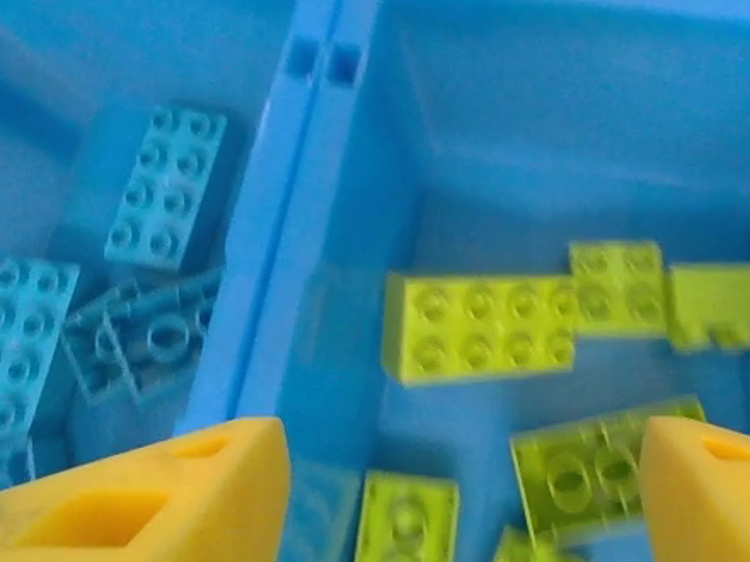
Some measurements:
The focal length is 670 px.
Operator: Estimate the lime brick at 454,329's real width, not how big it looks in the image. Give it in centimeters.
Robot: 3.2 cm
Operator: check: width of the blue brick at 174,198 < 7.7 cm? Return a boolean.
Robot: true
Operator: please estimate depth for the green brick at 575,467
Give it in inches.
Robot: 8.5 in
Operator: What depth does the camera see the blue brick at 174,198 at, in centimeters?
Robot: 25.6 cm
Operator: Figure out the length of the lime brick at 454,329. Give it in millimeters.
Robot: 62 mm
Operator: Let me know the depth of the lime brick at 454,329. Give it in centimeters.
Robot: 21.2 cm
